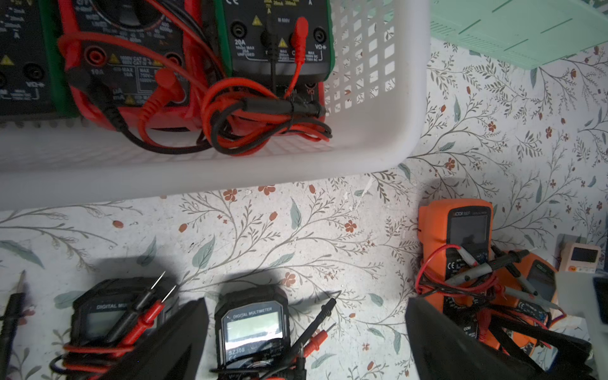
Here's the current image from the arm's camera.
Determine whether the multimeter seen at column 252, row 313 is within 8 centimetres of the end-effector fingertips. -> no
How far past the fingertips, in the pointing direction, is the white basket seen at column 60, row 172, in cm? -> 1.8 centimetres
Verify: TCP axis passes within 5.1 centimetres of the white basket seen at column 60, row 172. -> no
does the black probe seen at column 134, row 312 fall within 30 centimetres of gripper tips -> yes
